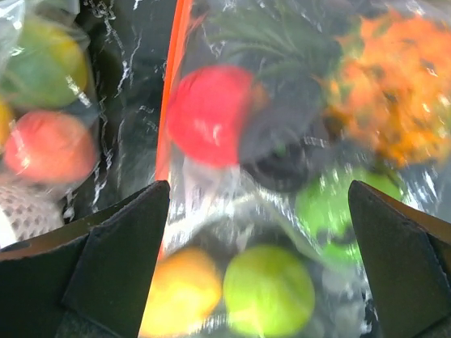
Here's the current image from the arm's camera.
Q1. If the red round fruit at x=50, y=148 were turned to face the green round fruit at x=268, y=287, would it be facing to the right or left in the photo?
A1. right

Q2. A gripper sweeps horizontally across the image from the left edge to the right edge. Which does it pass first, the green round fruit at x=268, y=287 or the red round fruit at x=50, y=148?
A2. the red round fruit

